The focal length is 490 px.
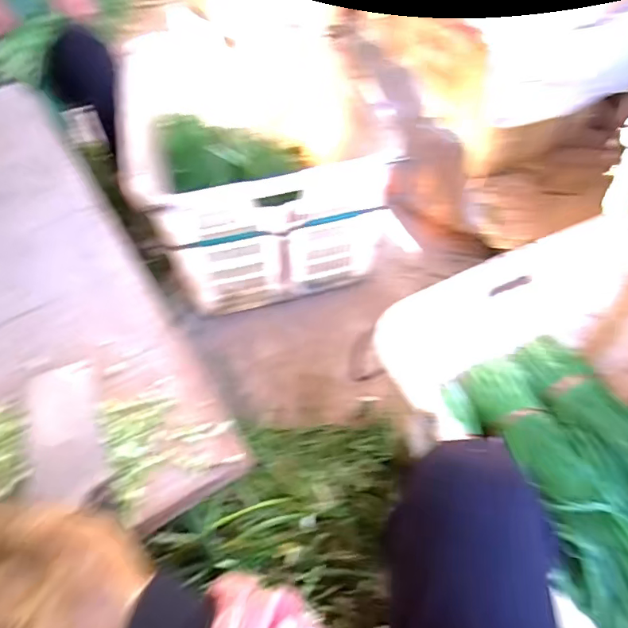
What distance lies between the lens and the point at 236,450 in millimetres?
494

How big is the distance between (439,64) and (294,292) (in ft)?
2.22

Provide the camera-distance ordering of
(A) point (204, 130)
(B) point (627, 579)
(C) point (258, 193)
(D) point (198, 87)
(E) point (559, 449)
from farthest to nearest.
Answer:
(D) point (198, 87), (A) point (204, 130), (C) point (258, 193), (E) point (559, 449), (B) point (627, 579)

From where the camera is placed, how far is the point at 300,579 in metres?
0.61

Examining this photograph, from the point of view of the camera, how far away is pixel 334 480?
0.73 meters

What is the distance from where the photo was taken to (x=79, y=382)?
53.0cm

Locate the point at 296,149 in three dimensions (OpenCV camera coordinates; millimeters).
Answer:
(-49, -452, 1344)

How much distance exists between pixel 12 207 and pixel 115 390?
0.39 meters

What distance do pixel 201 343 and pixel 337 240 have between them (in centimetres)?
35.7

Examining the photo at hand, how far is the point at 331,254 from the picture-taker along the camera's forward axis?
3.317 ft

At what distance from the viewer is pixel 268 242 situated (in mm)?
922

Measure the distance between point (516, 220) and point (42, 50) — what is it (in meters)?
1.19

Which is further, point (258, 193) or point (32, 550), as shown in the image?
point (258, 193)

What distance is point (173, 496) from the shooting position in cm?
46.1

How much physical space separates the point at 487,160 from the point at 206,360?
871 millimetres

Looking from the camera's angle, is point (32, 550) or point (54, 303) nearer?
point (32, 550)

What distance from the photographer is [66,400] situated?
0.52m

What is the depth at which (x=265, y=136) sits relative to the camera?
1.33 metres

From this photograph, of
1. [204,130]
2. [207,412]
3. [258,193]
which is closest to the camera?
[207,412]

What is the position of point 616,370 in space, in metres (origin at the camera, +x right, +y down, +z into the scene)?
(0.518, 0.097, 0.841)

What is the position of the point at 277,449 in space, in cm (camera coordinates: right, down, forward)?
(-6.2, 22.7, 82.3)

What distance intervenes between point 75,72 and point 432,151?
0.77m
